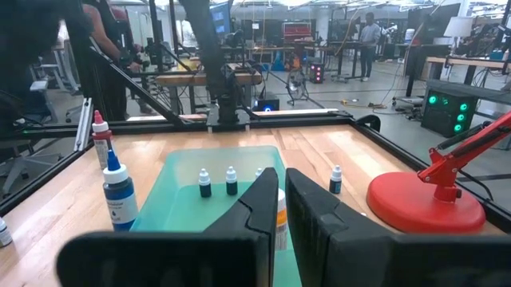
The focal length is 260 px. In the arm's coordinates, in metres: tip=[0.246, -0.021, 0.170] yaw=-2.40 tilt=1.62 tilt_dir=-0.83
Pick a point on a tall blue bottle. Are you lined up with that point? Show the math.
Tall blue bottle: at (117, 186)
Spot straight below the gripper: below the picture
Error right in the picture: about -0.162 m
Error up in the picture: about 0.154 m
Picture right, in the arm's axes = (cos(yaw), sin(yaw)) = (cos(-2.40), sin(-2.40)) = (-0.737, -0.675)
Picture up, in the arm's axes = (-sin(yaw), cos(yaw)) = (0.675, -0.737)
Move = error right * picture right + error up * picture up = -0.162 * (-0.737, -0.675) + 0.154 * (0.675, -0.737) = (0.223, -0.004) m
New position = tip + move = (0.246, -0.021) + (0.223, -0.004) = (0.469, -0.025) m
Length of the move = sqrt(0.223^2 + (-0.004)^2) = 0.223 m
Lined up (within 0.02 m)? 0.223 >= 0.02, so no
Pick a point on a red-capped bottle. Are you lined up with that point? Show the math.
Red-capped bottle: at (101, 135)
Spot straight below the gripper: below the picture
Error right in the picture: about -0.240 m
Error up in the picture: about 0.269 m
Picture right, in the arm's axes = (cos(yaw), sin(yaw)) = (cos(-2.40), sin(-2.40)) = (-0.737, -0.675)
Picture up, in the arm's axes = (-sin(yaw), cos(yaw)) = (0.675, -0.737)
Move = error right * picture right + error up * picture up = -0.240 * (-0.737, -0.675) + 0.269 * (0.675, -0.737) = (0.358, -0.036) m
New position = tip + move = (0.246, -0.021) + (0.358, -0.036) = (0.604, -0.057) m
Length of the move = sqrt(0.358^2 + (-0.036)^2) = 0.360 m
Lined up (within 0.02 m)? 0.360 >= 0.02, so no
